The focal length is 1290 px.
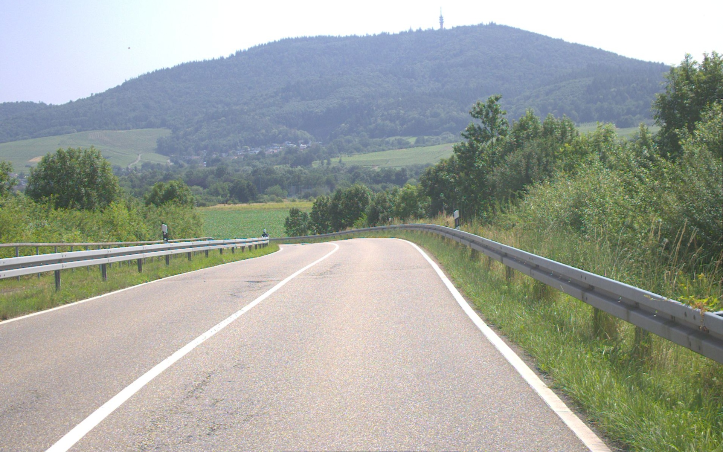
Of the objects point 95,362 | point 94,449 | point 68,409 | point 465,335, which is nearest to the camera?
point 94,449

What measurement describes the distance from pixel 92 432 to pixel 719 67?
23.0m

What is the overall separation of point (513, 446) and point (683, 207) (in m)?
10.3

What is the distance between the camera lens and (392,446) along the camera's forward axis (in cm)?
756

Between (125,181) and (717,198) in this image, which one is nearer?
(717,198)

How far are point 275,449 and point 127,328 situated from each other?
823 cm

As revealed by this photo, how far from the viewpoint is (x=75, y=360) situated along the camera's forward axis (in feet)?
39.4

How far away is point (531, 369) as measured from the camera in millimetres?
10848

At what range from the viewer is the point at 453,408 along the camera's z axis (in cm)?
895

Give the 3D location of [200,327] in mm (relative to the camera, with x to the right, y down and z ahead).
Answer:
(-1887, 1252, 15383)

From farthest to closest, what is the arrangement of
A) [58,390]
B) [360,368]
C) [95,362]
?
1. [95,362]
2. [360,368]
3. [58,390]

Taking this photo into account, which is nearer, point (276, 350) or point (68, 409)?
point (68, 409)

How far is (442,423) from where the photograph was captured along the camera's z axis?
8.37m

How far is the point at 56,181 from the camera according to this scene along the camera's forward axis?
194ft

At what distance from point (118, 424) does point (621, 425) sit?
3.21 metres

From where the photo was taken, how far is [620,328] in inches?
480

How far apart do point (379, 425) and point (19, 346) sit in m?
6.31

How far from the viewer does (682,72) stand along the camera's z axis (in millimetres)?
28335

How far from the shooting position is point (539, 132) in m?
58.3

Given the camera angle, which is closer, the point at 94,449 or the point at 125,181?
the point at 94,449

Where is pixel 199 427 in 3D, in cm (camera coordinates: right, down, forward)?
(-102, 131, 825)

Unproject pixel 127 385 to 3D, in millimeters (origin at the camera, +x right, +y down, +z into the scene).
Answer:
(-1825, 1281, 10158)

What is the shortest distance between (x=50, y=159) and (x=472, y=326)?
1883 inches
